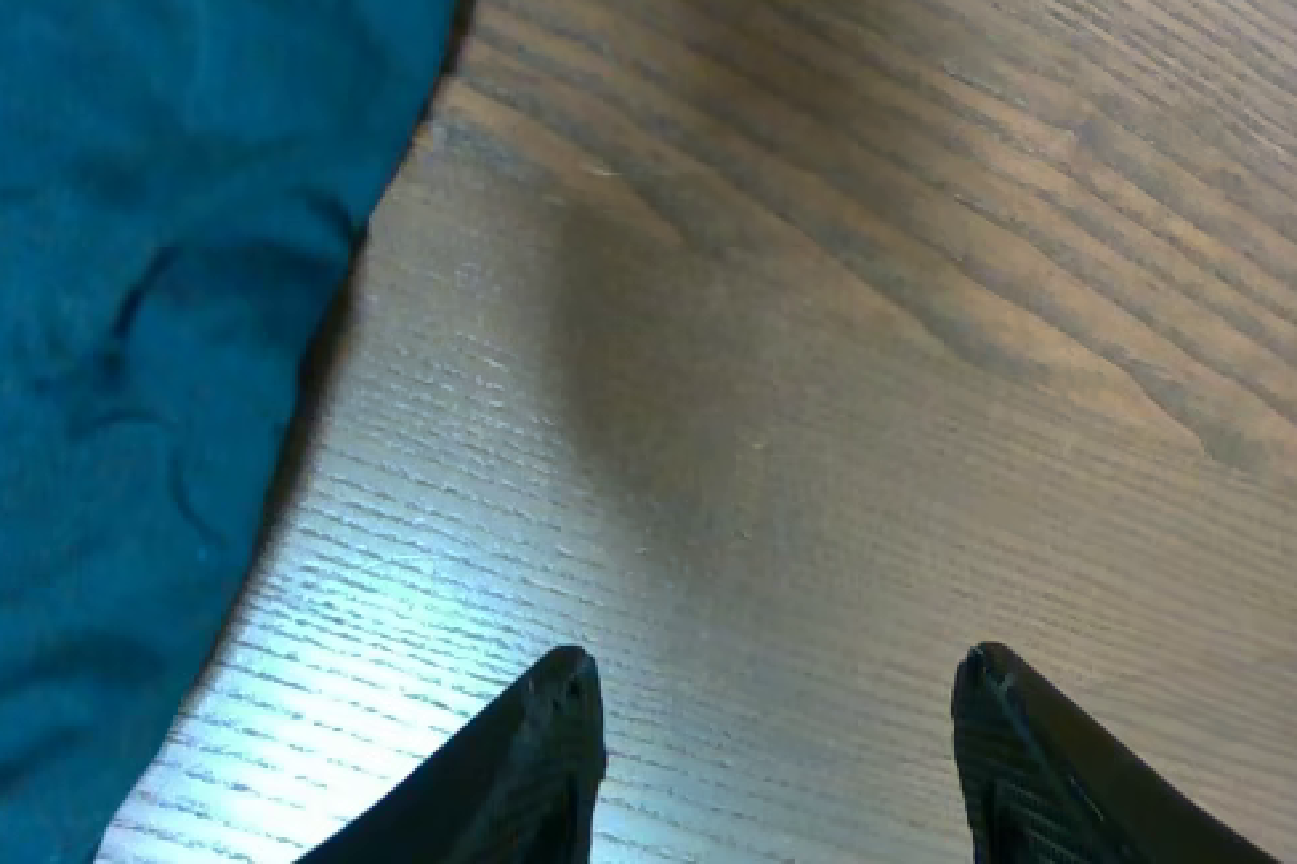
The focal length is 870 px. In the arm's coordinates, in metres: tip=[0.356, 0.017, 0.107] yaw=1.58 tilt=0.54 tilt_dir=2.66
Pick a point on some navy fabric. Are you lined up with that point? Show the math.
Navy fabric: pixel (184, 51)
Going straight down, the gripper lands at: (642, 533)
Gap right in the image: about -0.091 m
Gap up in the image: about 0.099 m
Image right, in the arm's axes = (cos(yaw), sin(yaw)) = (cos(1.58), sin(1.58)) = (-0.009, 1.000)
Image up, in the arm's axes = (-sin(yaw), cos(yaw)) = (-1.000, -0.009)
Move = gap right * image right + gap up * image up = -0.091 * (-0.009, 1.000) + 0.099 * (-1.000, -0.009) = (-0.098, -0.092) m
Target = tip + move = (0.356, 0.017) + (-0.098, -0.092) = (0.258, -0.075) m
Length of the move = sqrt((-0.098)^2 + (-0.092)^2) = 0.134 m
Lined up (within 0.02 m)? 0.134 >= 0.02, so no
